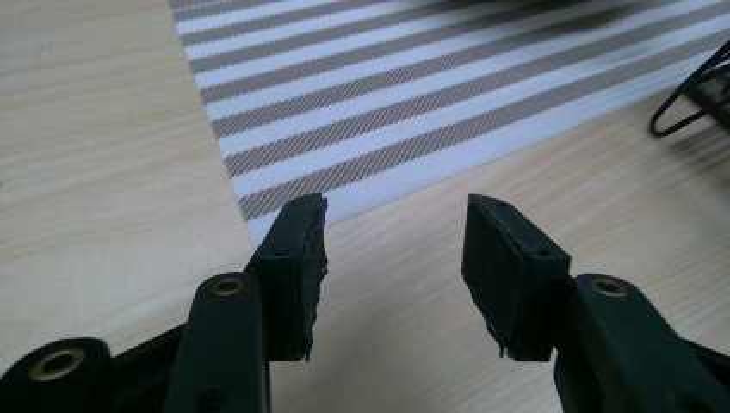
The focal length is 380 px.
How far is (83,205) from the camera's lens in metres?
0.146

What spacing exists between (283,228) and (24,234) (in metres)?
0.120

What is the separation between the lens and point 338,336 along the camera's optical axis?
0.418 feet

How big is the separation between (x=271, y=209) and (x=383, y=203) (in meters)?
0.045

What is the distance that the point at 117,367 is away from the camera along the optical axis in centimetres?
6.1

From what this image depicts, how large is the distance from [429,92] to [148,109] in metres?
0.136

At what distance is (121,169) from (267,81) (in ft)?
0.255

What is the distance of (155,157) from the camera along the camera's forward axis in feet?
0.523

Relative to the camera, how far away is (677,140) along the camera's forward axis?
186mm

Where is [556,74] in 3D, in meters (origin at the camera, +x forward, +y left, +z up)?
(0.205, -0.106, 0.073)

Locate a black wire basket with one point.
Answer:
(698,85)

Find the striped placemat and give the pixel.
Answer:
(431, 85)

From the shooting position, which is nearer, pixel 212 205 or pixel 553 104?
pixel 212 205

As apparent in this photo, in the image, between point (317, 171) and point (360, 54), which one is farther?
point (360, 54)

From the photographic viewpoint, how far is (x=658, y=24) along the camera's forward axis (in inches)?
9.39

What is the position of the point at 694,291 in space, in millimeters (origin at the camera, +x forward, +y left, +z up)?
(144, -128, -33)

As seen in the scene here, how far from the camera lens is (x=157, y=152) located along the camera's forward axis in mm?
161

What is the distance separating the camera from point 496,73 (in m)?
0.202

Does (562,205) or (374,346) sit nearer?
(374,346)
